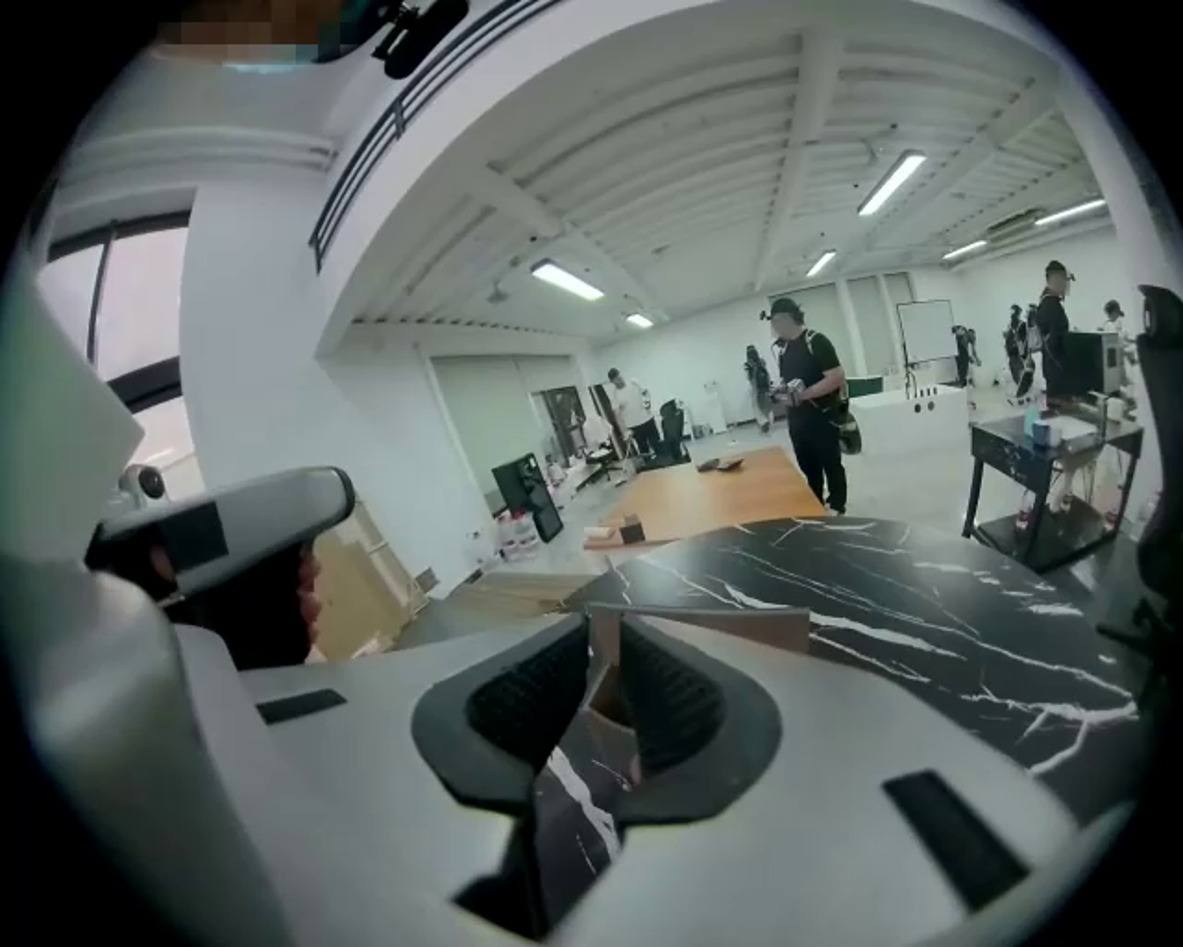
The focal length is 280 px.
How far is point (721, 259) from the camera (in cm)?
332.7
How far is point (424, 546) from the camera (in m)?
2.58
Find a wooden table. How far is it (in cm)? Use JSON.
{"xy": [721, 483], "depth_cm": 147.4}
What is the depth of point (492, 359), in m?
3.90
